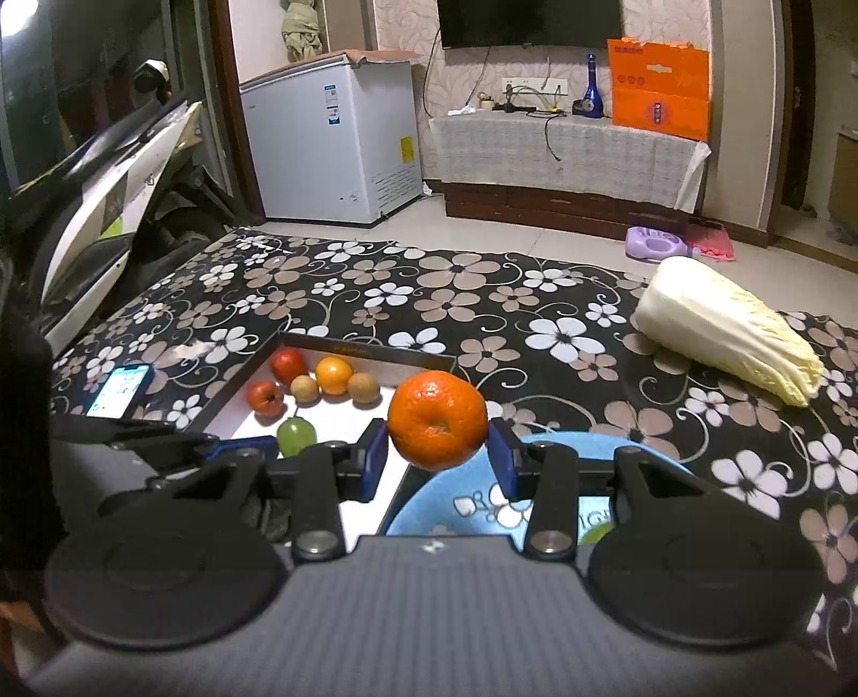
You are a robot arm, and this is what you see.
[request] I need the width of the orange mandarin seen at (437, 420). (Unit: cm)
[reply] 3.8 centimetres
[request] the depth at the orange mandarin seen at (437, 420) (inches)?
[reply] 5.4 inches
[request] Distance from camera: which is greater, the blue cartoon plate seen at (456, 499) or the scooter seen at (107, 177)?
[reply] the scooter
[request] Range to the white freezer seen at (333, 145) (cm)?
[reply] 171.2 centimetres
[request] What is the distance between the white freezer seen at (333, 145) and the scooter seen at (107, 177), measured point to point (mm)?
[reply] 1131 millimetres
